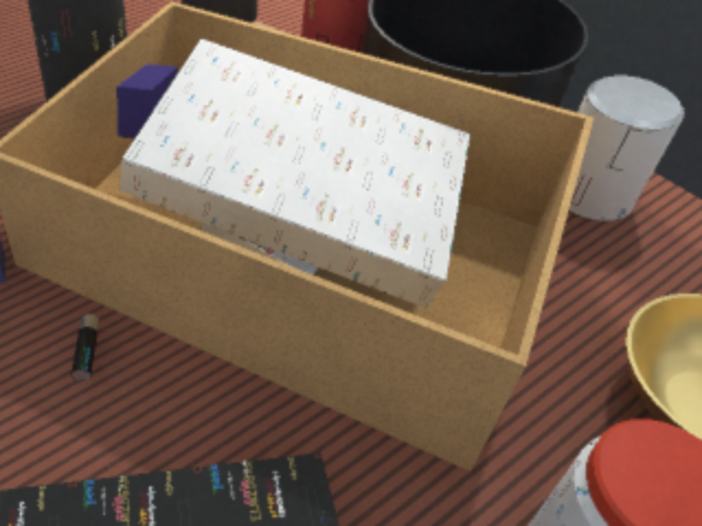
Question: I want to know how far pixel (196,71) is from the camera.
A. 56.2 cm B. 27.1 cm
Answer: A. 56.2 cm

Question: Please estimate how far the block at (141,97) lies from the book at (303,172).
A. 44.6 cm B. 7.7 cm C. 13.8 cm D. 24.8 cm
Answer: C. 13.8 cm

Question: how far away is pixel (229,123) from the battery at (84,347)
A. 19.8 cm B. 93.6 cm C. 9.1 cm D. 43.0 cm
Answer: A. 19.8 cm

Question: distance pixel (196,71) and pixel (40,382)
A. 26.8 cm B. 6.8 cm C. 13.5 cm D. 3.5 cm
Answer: A. 26.8 cm

